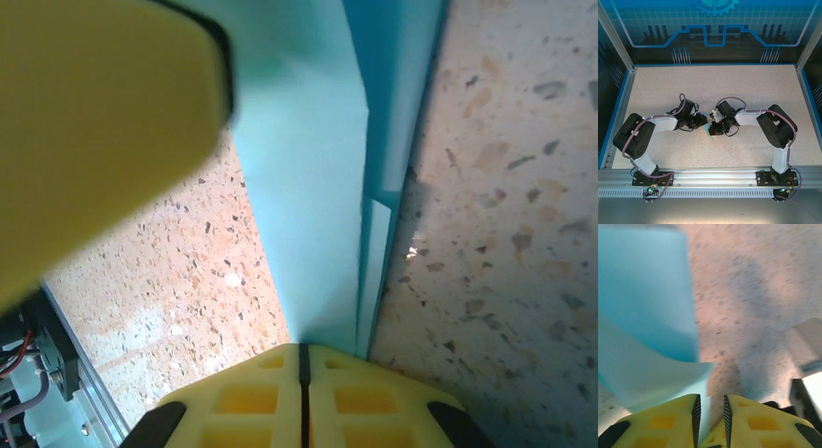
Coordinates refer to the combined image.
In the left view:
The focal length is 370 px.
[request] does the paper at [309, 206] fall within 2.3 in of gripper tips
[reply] Yes.
